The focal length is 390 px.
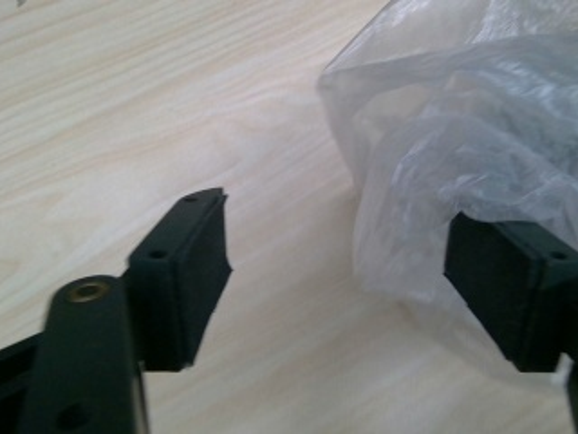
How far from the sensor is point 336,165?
7.58 inches

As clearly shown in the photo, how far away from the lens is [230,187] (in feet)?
0.631

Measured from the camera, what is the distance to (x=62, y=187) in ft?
0.645

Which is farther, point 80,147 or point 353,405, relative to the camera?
point 80,147

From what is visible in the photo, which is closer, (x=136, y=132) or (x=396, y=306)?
(x=396, y=306)

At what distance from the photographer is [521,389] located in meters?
0.163

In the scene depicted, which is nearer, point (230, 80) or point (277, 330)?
point (277, 330)

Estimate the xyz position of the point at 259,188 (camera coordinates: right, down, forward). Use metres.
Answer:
(-0.014, -0.014, 0.191)

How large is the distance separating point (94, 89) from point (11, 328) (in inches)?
4.78

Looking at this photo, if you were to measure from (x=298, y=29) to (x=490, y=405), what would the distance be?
206 mm

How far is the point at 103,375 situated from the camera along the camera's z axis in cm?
5.6

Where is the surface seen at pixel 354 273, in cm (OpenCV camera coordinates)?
(3.0, 2.6, 17.5)

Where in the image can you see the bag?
[544,136]

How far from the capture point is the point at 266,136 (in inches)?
7.80

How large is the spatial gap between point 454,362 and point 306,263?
78mm

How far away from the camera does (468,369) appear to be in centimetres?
16.6

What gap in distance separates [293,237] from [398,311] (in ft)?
0.192

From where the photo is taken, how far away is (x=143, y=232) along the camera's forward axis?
18.9 centimetres
